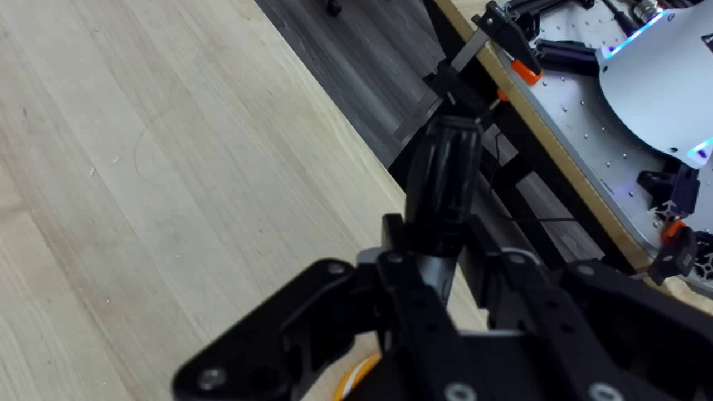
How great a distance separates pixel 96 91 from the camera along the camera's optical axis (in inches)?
11.53

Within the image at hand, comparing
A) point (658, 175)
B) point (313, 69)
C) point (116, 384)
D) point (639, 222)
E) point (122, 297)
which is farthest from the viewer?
point (313, 69)

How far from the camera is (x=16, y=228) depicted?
23.7cm

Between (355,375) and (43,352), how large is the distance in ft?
0.55

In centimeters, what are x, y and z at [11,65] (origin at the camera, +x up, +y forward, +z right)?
(9.3, 28.0, -23.8)

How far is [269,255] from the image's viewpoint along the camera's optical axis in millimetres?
282

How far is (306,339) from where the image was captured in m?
0.10

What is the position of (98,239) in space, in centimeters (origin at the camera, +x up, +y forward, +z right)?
(-2.3, 24.9, -15.9)

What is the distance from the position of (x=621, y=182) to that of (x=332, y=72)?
1297 millimetres

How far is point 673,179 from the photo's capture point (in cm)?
45.5

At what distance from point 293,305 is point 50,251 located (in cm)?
21.1

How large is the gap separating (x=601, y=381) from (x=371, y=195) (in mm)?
268

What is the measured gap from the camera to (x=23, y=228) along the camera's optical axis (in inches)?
9.37

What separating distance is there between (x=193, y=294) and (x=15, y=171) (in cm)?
13.2

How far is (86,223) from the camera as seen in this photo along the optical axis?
25.1 cm

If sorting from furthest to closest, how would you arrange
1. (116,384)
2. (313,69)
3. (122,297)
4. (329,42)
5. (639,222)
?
1. (329,42)
2. (313,69)
3. (639,222)
4. (122,297)
5. (116,384)

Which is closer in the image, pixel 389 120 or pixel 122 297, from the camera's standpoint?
pixel 122 297

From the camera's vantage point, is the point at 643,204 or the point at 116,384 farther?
the point at 643,204

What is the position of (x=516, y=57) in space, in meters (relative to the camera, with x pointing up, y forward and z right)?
(0.169, 0.479, 0.184)

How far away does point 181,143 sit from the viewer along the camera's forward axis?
0.30 meters

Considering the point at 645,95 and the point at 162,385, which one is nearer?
the point at 162,385

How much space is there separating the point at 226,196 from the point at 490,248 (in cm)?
20.5

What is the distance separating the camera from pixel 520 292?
0.352 feet
